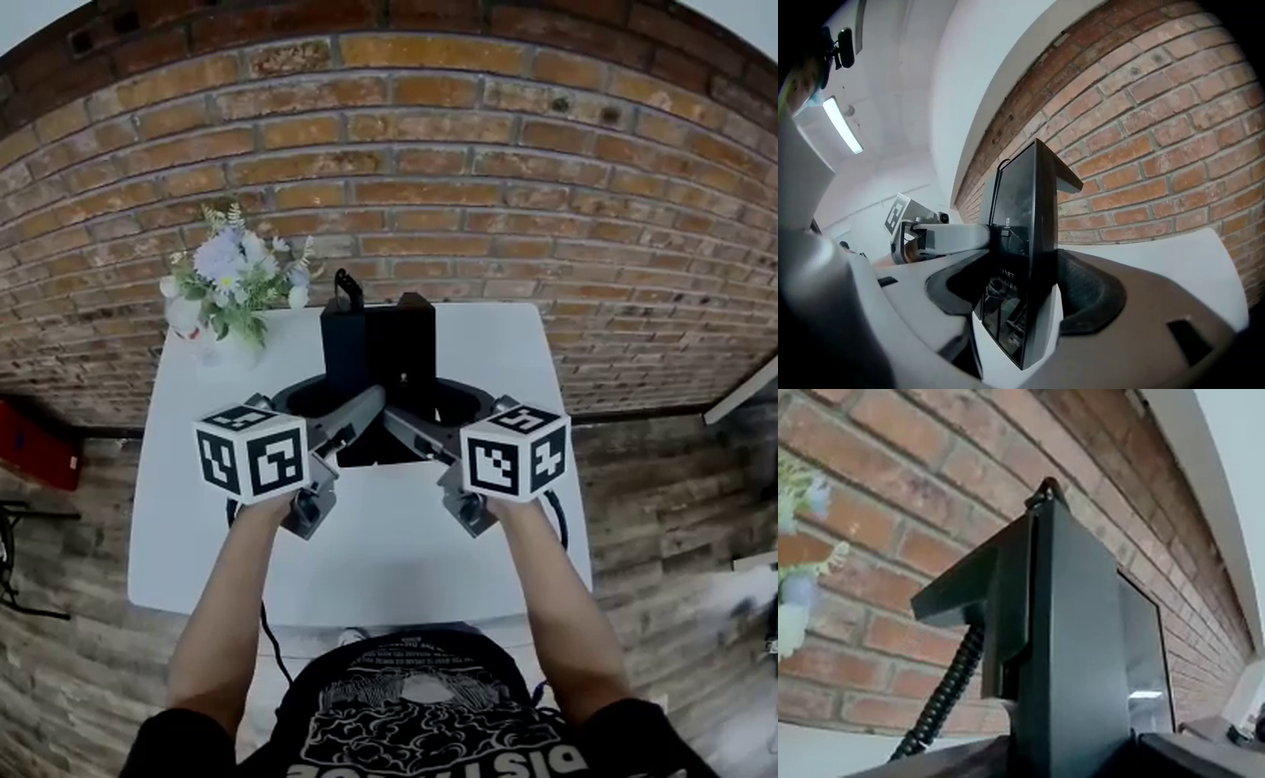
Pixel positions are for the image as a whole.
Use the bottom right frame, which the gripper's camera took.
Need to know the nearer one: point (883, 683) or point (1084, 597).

Point (1084, 597).

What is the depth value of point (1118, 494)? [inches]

About 20.3 inches.

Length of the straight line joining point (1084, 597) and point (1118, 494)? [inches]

About 19.3 inches.

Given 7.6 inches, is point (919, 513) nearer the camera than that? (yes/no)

No.

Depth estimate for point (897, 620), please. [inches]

About 14.4 inches.

